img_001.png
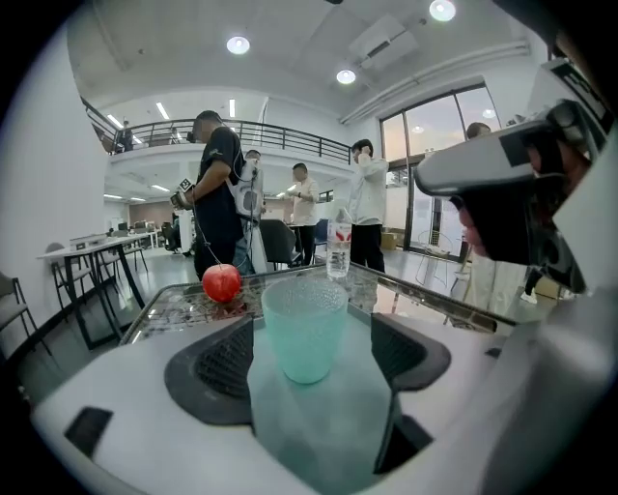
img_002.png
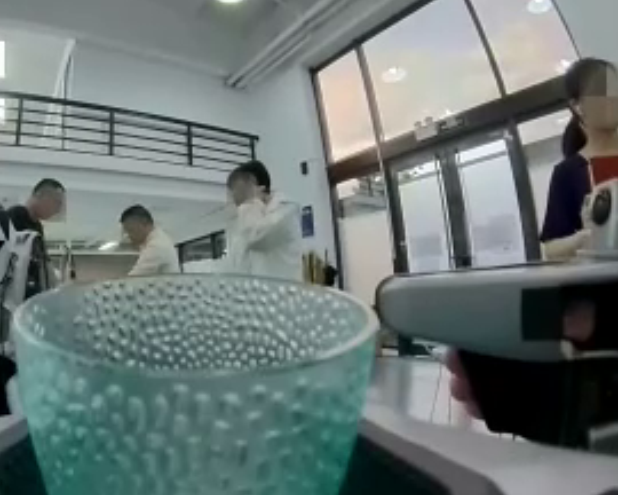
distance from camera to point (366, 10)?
Point (366, 10) sits 4.44 m from the camera.
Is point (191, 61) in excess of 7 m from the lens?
No.
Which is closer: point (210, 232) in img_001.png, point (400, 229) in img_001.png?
Of point (210, 232) in img_001.png and point (400, 229) in img_001.png, nearest the camera position is point (210, 232) in img_001.png.
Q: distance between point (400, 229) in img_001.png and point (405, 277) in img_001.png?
The direct distance between point (400, 229) in img_001.png and point (405, 277) in img_001.png works out to 2.58 m.
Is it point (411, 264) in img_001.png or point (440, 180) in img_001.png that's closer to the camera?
Measured from the camera, the closer of point (411, 264) in img_001.png and point (440, 180) in img_001.png is point (440, 180) in img_001.png.
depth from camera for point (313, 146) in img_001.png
Point (313, 146) in img_001.png sits 4.14 m from the camera.
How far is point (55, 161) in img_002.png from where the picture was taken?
Relative to the camera, point (55, 161) in img_002.png sits at a depth of 3.20 m.
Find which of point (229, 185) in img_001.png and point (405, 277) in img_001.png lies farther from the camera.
Given point (229, 185) in img_001.png and point (405, 277) in img_001.png, the farther one from the lens is point (405, 277) in img_001.png.
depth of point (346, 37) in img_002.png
The estimated depth of point (346, 37) in img_002.png from the camera is 5.03 m.
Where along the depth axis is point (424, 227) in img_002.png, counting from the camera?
Point (424, 227) in img_002.png sits 4.55 m from the camera.
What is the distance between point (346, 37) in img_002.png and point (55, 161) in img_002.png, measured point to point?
Going straight from point (346, 37) in img_002.png to point (55, 161) in img_002.png covers 4.55 m.
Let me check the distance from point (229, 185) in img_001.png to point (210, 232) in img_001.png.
The 3D distance between point (229, 185) in img_001.png and point (210, 232) in img_001.png comes to 0.29 m.
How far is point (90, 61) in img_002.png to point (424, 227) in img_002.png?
The 3D distance between point (90, 61) in img_002.png and point (424, 227) in img_002.png comes to 5.29 m.
